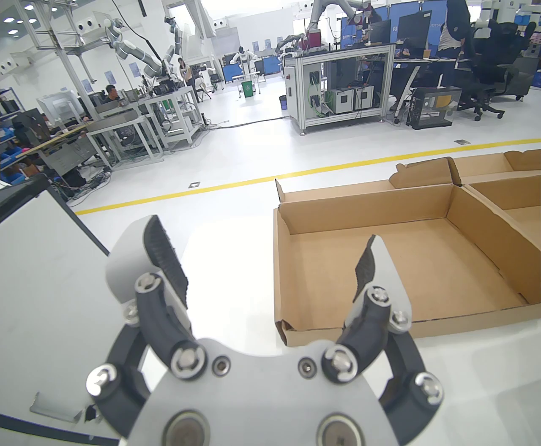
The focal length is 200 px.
Query: Of pixel (x=172, y=105) and pixel (x=321, y=212), which has the smaller depth?
Result: Going with pixel (x=321, y=212).
Query: How far away from the viewer does pixel (x=176, y=135) sit?
Result: That's 3.57m.
Query: Which object, pixel (x=390, y=202) or pixel (x=290, y=4), has more distance to the camera?
Result: Pixel (x=290, y=4) is farther.
Query: Please report the distance between the lens and pixel (x=420, y=337).
Result: About 0.22m from the camera.
Query: Pixel (x=305, y=15) is how far from the camera?
Result: Roughly 4.09m.
